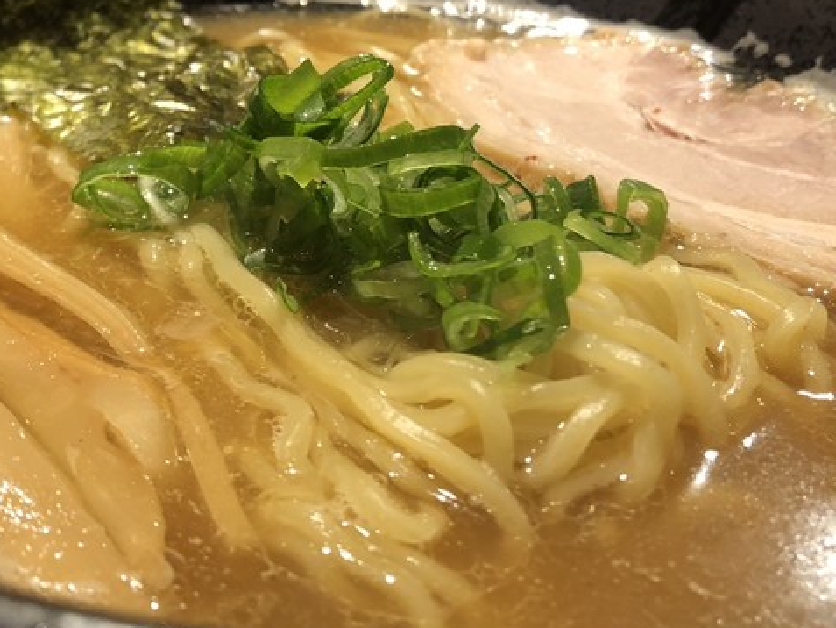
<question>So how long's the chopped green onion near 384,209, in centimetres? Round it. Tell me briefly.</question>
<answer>About 7 centimetres.</answer>
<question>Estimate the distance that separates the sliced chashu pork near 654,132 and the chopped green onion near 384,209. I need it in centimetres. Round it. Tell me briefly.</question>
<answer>7 centimetres or so.</answer>
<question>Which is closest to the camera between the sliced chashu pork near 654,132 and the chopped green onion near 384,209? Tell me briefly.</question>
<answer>Going with the chopped green onion.</answer>
